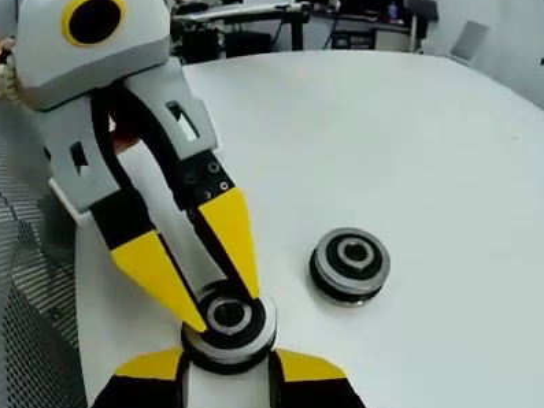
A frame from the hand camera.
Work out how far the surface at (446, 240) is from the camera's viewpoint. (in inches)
Approx. 7.1 inches
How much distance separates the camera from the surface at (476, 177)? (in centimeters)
Approx. 24.6 centimeters
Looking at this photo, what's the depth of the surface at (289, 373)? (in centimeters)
Approx. 8.7 centimeters
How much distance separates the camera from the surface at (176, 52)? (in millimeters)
Approx. 3225 millimeters
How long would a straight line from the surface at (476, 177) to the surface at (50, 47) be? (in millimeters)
Approx. 346 millimeters
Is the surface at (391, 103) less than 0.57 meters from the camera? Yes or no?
Yes
